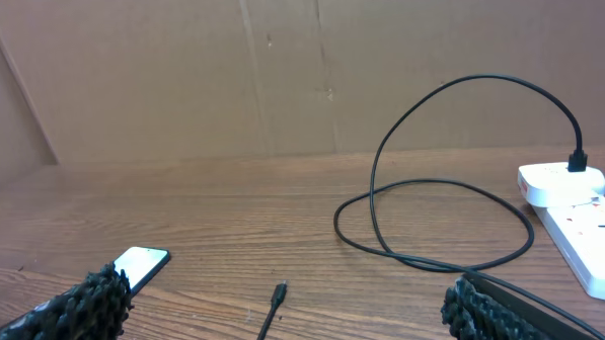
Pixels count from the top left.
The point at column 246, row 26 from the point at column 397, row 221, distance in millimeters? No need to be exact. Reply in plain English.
My estimate is 439 mm.
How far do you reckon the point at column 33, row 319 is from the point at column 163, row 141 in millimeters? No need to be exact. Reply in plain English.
Around 777 mm.
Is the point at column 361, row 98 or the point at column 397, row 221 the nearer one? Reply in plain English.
The point at column 397, row 221.
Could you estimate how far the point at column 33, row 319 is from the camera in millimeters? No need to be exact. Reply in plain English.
Maybe 63 mm.
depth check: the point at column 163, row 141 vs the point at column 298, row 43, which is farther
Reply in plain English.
The point at column 163, row 141 is more distant.
